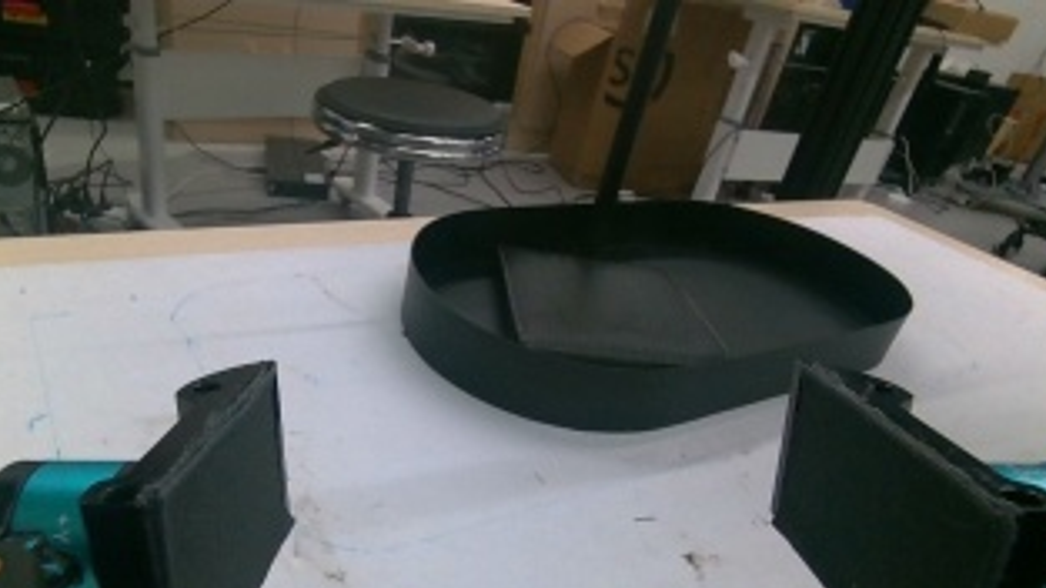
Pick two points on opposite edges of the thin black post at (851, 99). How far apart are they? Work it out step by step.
Real size ≈ 10.3 cm
Edge pixels: (824, 88), (876, 110)
Size in pixels = √((876 − 824)² + (110 − 88)²) = 56 px
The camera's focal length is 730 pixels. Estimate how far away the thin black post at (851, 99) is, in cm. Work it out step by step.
Depth = focal length × real size ÷ size in pixels = 730 × 10.3 ÷ 56 = 134.3 cm
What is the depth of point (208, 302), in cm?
31.9
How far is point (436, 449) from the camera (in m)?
0.263
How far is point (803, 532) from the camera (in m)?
0.104
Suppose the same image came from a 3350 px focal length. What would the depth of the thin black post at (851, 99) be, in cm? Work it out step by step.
Depth = focal length × real size ÷ size in pixels = 3350 × 10.3 ÷ 56 = 616.2 cm
